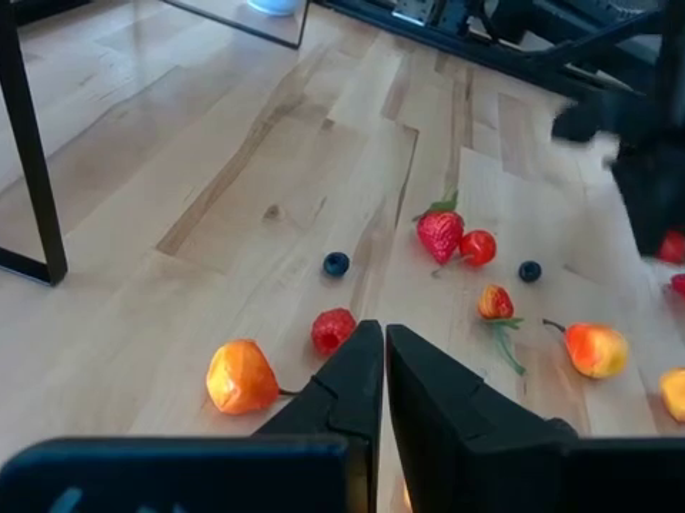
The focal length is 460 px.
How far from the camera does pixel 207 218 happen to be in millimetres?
298

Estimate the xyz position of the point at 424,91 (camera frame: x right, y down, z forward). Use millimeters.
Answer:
(91, -183, 514)

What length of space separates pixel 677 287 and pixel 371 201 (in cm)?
26.9

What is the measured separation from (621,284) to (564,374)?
12.7 centimetres

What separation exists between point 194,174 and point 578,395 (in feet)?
0.951

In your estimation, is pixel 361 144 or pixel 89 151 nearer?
pixel 89 151

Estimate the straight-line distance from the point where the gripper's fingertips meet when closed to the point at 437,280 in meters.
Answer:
0.213

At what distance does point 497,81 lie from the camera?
22.90 inches

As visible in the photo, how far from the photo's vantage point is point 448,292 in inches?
12.20

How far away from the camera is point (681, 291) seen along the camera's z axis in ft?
1.252

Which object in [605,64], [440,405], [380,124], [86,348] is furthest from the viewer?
[605,64]

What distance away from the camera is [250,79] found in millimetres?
440

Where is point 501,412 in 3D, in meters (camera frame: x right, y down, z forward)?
(0.022, 0.022, 0.064)

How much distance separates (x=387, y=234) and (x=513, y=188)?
0.160 metres

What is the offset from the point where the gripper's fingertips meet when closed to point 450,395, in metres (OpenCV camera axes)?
(0.006, 0.001, -0.040)

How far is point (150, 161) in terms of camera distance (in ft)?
1.058

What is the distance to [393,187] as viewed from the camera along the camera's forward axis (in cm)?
37.7

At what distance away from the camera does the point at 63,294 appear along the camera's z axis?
0.761 feet

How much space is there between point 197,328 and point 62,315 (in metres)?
0.064

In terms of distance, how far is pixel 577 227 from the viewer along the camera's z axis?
41.0 cm

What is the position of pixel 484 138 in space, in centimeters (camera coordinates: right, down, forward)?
(14.6, -12.1, 47.4)

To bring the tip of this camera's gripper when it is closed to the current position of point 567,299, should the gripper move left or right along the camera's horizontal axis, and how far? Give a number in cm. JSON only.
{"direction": "right", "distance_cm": 15.5}

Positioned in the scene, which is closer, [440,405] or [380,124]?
[440,405]

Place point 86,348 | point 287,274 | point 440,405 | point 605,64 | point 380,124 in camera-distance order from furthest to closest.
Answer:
1. point 605,64
2. point 380,124
3. point 287,274
4. point 86,348
5. point 440,405

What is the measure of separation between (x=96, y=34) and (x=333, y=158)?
256 millimetres

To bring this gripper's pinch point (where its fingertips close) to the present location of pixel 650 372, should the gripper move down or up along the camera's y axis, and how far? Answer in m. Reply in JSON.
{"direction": "down", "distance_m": 0.058}

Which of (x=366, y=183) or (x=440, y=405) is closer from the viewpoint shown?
(x=440, y=405)
